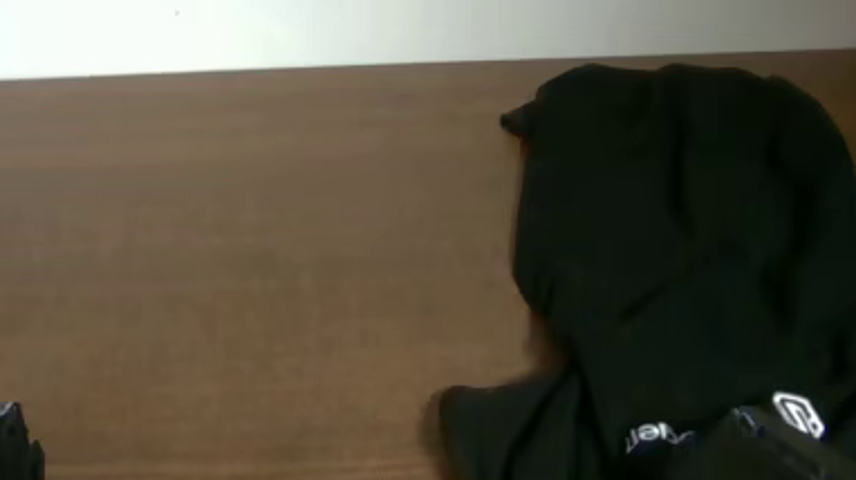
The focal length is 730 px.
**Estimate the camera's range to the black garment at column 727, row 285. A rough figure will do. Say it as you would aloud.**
thirty-five centimetres

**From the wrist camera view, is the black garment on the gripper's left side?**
no

